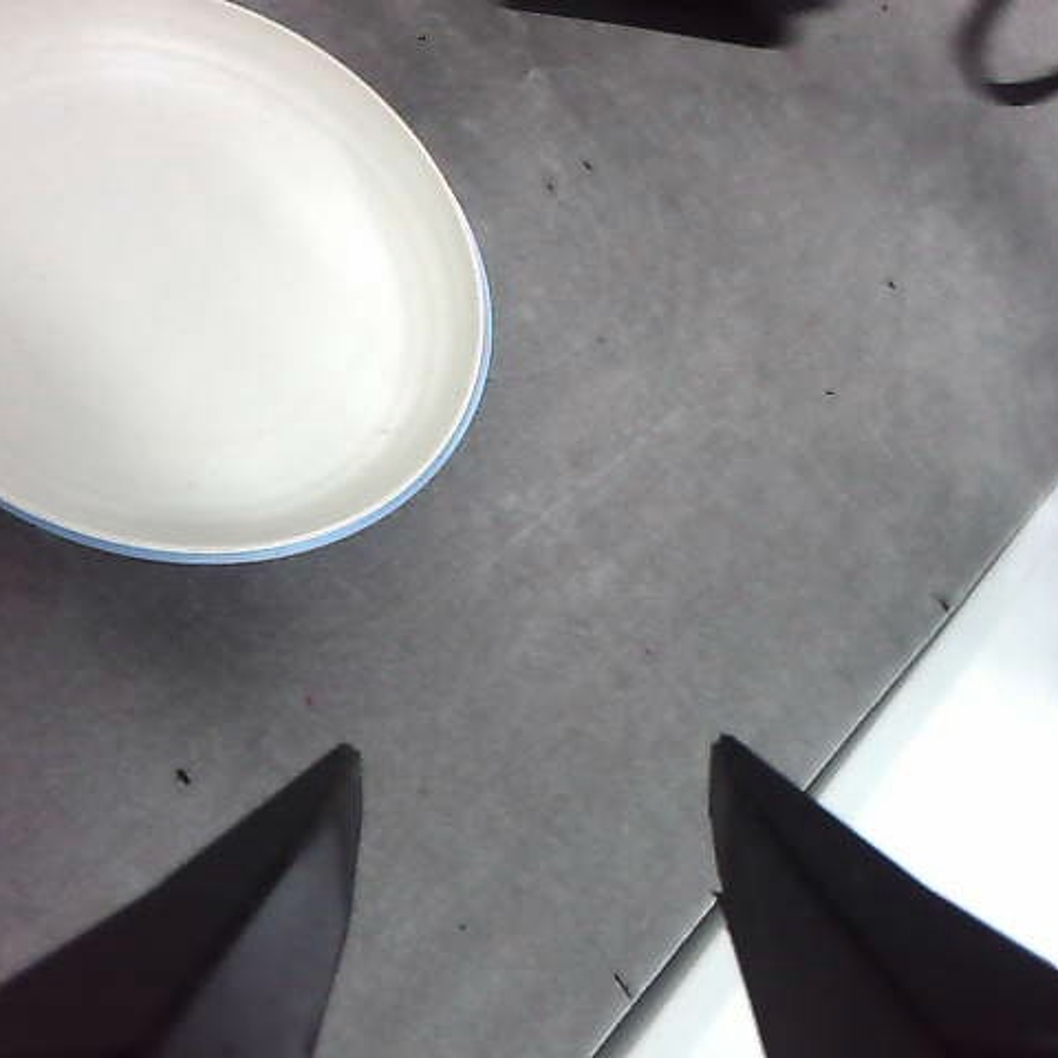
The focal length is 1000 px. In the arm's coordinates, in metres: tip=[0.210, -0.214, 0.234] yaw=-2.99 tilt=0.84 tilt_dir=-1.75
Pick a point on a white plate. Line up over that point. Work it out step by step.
White plate: at (148, 265)
Spot straight below the gripper: (306, 896)
Gap right in the picture: about -0.074 m
Gap up in the picture: about 0.193 m
Picture right, in the arm's axes = (cos(yaw), sin(yaw)) = (cos(-2.99), sin(-2.99)) = (-0.989, -0.151)
Picture up, in the arm's axes = (-sin(yaw), cos(yaw)) = (0.151, -0.989)
Move = gap right * picture right + gap up * picture up = -0.074 * (-0.989, -0.151) + 0.193 * (0.151, -0.989) = (0.102, -0.180) m
Target = tip + move = (0.210, -0.214) + (0.102, -0.180) = (0.312, -0.394) m
Length of the move = sqrt(0.102^2 + (-0.180)^2) = 0.207 m
Already lined up (within 0.02 m)? 0.207 >= 0.02, so no
